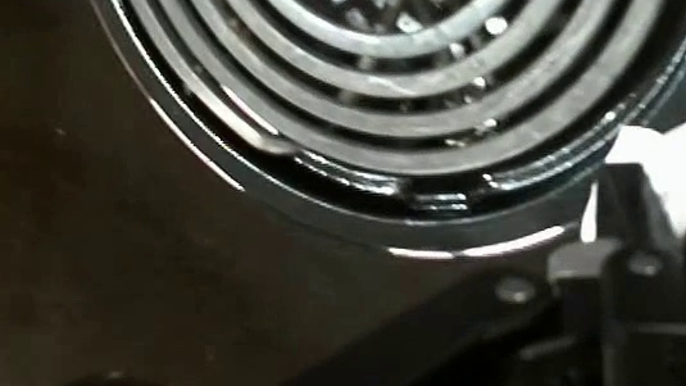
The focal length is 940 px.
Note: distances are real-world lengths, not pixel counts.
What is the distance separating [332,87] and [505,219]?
0.068 m

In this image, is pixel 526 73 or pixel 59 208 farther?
pixel 59 208

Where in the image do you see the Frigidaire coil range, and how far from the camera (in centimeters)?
(9, 281), 42.9 centimeters

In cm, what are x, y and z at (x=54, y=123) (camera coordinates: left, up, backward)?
(10.8, 2.7, -38.0)

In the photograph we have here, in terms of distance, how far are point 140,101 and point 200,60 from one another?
1.81 inches

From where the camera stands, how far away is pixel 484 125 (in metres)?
0.270

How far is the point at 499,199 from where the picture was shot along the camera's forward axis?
27.9 centimetres

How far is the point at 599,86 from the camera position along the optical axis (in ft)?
0.809

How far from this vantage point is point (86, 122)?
37.0 centimetres

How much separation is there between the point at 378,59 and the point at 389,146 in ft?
0.091

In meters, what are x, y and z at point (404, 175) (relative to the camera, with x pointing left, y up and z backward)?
(-0.019, 0.006, -0.293)

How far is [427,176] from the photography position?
0.939 feet

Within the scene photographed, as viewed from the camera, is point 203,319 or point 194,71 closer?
point 194,71

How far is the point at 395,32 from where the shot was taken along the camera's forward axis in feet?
0.896

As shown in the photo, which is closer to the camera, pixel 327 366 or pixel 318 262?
pixel 327 366

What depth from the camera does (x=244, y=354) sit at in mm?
371

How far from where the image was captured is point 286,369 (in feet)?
1.187

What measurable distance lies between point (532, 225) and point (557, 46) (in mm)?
57
